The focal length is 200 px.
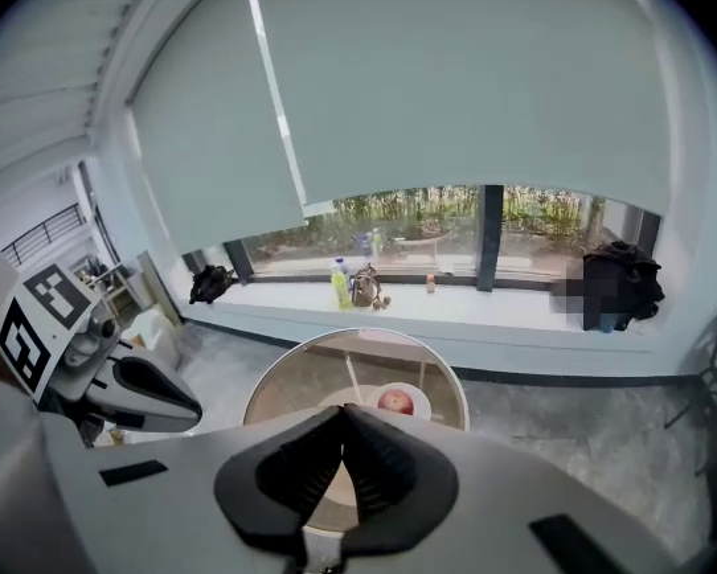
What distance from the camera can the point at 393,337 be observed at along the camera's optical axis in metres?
0.734

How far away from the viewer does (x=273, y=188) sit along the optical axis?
105.9 centimetres

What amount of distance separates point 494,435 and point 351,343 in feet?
2.765

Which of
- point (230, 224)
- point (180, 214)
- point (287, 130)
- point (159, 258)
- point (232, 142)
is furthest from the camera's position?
point (159, 258)

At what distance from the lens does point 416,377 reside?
57.8 cm

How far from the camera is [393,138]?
0.768 meters

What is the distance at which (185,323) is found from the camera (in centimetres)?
212.6

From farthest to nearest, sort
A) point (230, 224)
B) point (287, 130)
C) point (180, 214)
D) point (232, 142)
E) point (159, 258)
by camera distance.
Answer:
point (159, 258), point (180, 214), point (230, 224), point (232, 142), point (287, 130)

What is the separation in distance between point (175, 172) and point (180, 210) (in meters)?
0.362

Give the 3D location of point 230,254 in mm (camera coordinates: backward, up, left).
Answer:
(-1555, 303, 1109)

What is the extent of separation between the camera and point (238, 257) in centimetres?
159.1

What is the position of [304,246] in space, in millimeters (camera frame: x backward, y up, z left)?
(-1440, 303, 392)

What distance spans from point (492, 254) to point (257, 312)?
59.30 inches

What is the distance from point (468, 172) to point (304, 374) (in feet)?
3.381

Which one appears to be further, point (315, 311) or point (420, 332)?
point (315, 311)

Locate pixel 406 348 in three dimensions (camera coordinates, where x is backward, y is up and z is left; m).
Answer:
(-0.683, -0.216, -0.173)

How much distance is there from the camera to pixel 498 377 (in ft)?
3.060

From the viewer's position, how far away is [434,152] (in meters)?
0.750

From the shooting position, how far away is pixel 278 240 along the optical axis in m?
1.486

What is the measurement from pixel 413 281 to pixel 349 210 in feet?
1.869

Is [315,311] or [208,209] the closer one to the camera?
[315,311]

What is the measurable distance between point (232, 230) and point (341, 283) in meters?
1.007

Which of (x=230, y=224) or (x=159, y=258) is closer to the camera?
(x=230, y=224)
